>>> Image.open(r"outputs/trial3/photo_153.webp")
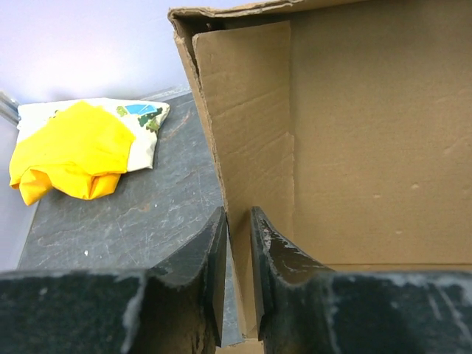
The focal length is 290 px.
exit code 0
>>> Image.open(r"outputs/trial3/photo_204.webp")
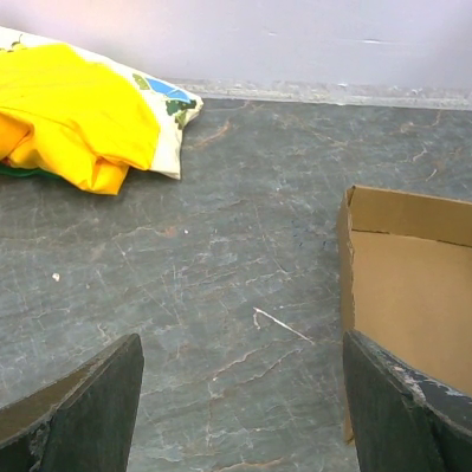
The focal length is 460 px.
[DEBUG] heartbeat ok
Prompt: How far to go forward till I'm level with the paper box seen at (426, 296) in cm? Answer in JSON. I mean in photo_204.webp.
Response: {"value_cm": 22.1}

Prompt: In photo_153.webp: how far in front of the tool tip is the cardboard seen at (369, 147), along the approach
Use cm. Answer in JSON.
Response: {"value_cm": 4.7}

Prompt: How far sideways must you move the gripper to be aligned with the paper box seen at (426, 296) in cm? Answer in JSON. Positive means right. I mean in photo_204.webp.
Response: {"right_cm": 19.9}

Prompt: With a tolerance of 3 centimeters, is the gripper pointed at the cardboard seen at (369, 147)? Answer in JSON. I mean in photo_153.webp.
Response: {"value": false}

